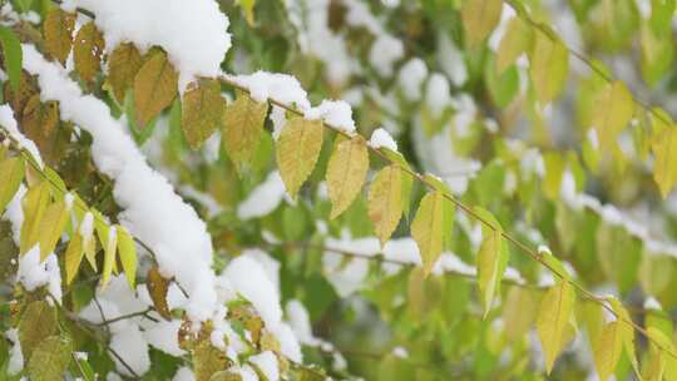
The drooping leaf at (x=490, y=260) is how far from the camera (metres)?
1.022
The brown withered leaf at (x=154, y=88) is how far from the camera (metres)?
1.005
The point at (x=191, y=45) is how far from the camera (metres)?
1.011
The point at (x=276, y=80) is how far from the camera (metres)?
1.027
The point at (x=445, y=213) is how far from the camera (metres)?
1.019
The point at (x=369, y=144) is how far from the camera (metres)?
0.998
